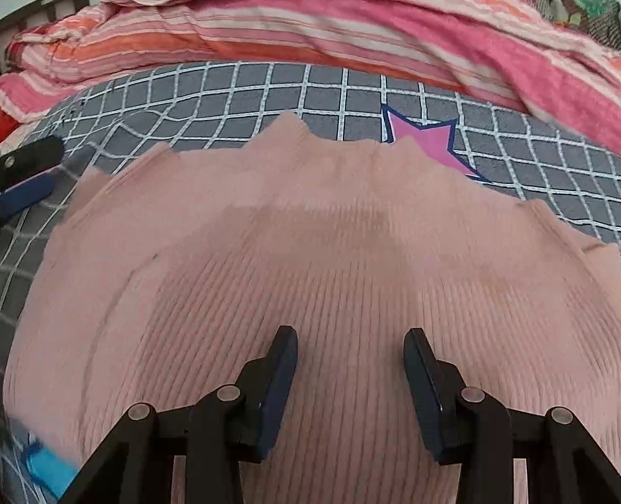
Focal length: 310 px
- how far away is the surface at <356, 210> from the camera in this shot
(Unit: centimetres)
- Somewhere near 18.4 centimetres.
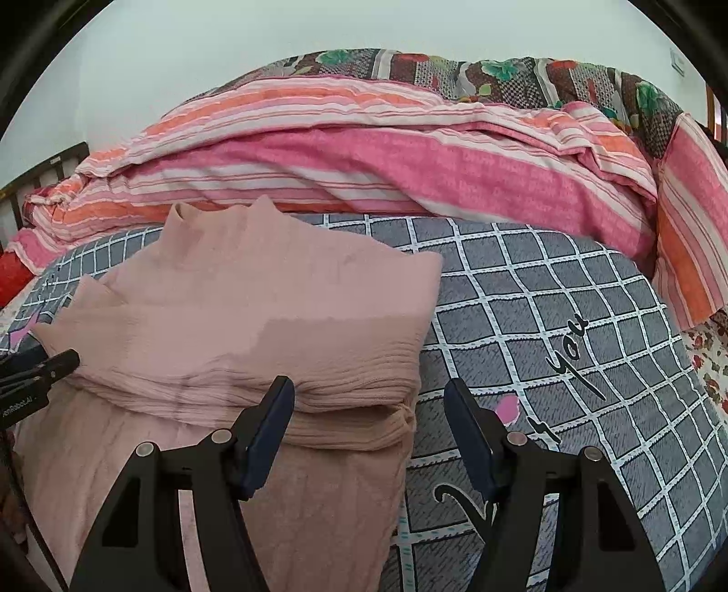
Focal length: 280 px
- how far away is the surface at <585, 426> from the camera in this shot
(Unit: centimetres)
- Somewhere near 12.0 centimetres.
